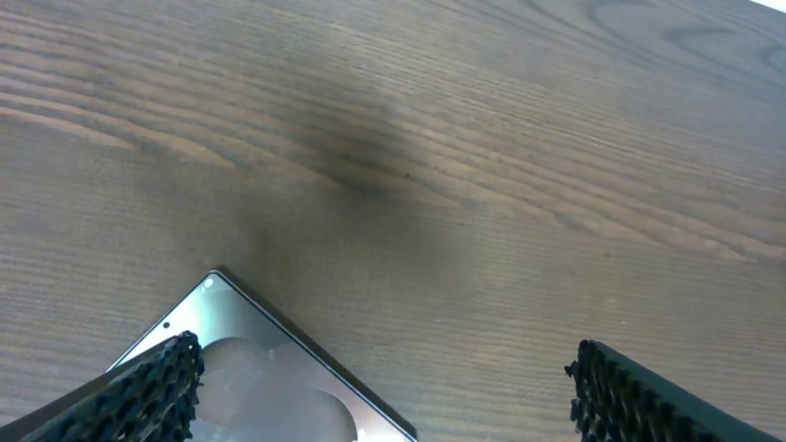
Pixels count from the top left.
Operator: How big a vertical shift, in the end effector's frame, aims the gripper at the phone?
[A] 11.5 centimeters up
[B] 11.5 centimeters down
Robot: [B]
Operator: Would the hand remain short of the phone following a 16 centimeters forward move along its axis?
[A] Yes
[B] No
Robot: [B]
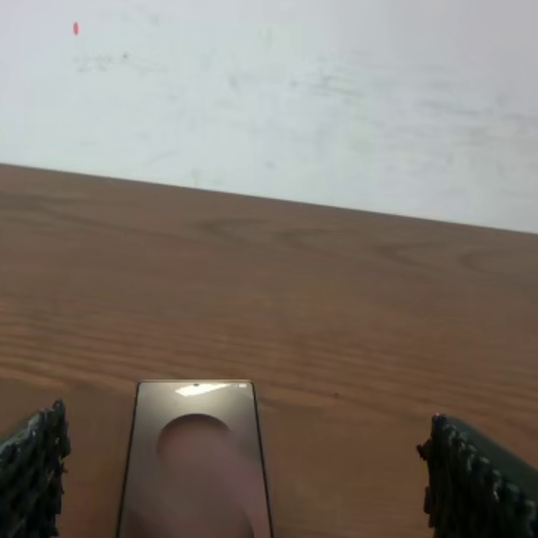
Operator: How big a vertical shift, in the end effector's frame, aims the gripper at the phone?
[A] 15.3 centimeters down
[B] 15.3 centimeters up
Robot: [A]
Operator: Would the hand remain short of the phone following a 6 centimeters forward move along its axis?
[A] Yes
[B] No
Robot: [A]
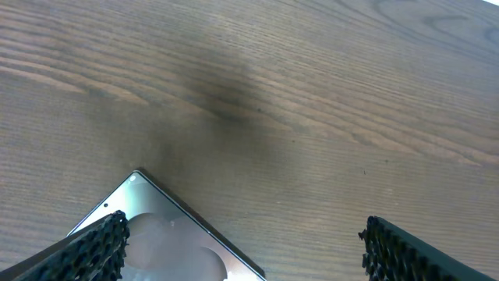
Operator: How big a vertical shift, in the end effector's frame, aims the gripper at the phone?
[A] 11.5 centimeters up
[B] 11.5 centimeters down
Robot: [B]
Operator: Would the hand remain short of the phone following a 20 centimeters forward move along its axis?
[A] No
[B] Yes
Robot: [A]
